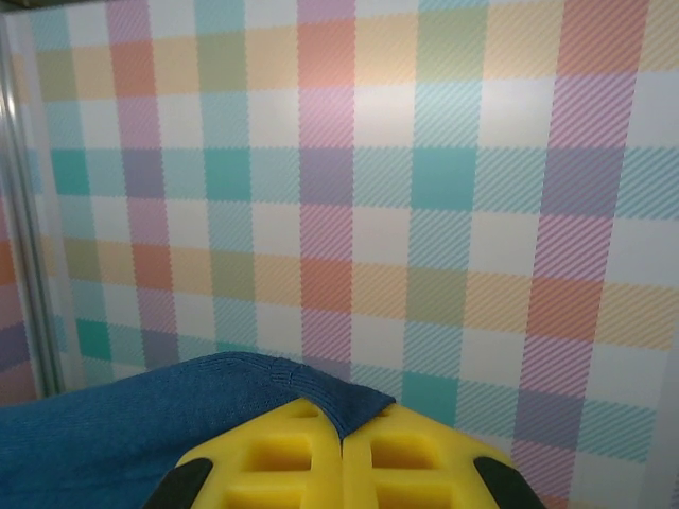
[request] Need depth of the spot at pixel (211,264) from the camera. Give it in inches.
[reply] 29.2
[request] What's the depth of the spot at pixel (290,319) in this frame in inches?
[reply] 28.2
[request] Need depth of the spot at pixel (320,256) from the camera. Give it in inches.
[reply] 26.5
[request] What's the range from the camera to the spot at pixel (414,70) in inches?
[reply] 22.3
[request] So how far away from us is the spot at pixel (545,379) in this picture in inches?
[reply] 23.8
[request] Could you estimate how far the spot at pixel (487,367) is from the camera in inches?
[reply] 24.7
